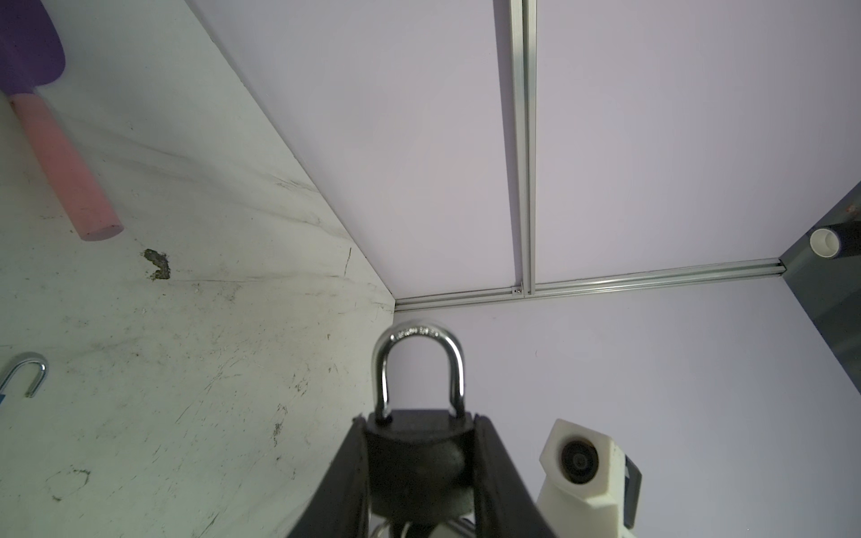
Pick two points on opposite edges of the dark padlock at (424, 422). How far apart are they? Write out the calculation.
True size ~ 3.2 cm
Opposite edges: (367, 422), (473, 423)
Size in the image = sqrt((473 - 367)**2 + (423 - 422)**2) = 106 px
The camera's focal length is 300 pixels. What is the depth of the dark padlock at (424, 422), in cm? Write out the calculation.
Distance = focal length * true size / size in the image = 300 * 3.2 / 106 = 9.1 cm
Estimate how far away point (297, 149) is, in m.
0.540
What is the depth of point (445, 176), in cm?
57.1
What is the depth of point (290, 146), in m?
0.536
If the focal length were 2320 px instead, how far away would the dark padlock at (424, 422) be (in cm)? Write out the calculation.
Distance = focal length * true size / size in the image = 2320 * 3.2 / 106 = 70.0 cm
